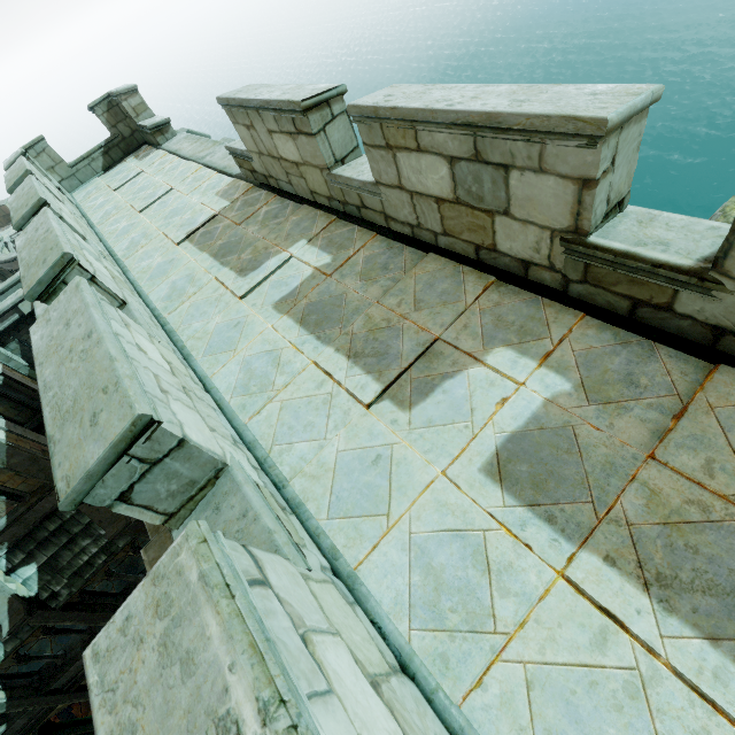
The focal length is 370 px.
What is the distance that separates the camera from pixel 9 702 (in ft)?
36.1

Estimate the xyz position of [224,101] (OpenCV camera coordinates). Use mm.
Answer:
(-2065, -3840, 5309)

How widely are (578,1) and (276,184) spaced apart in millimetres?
114505

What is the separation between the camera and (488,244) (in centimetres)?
337

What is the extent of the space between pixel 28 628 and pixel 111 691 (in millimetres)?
14022

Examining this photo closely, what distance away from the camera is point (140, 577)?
12.6m

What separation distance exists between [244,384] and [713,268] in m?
3.76

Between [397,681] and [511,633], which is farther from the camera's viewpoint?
[511,633]

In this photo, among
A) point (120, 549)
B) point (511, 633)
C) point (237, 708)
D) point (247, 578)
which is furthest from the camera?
point (120, 549)

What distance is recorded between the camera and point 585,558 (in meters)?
2.07

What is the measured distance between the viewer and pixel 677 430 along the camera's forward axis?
2.28 metres

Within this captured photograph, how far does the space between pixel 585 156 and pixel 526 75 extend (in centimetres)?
9238

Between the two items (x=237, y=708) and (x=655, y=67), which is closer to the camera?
(x=237, y=708)

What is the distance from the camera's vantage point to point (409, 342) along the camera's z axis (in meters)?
3.38

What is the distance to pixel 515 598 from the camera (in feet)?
6.82

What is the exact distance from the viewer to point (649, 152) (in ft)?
152

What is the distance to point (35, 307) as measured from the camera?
59.6 feet

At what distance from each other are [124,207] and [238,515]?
29.6 ft

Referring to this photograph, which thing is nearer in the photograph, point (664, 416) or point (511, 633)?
point (511, 633)

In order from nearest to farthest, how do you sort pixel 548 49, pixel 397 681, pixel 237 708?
pixel 237 708, pixel 397 681, pixel 548 49

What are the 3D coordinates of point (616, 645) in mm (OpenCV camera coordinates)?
(1255, 1405, 1854)

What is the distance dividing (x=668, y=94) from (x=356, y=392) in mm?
70346

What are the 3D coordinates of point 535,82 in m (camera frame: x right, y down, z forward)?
(31.93, -54.17, 69.75)
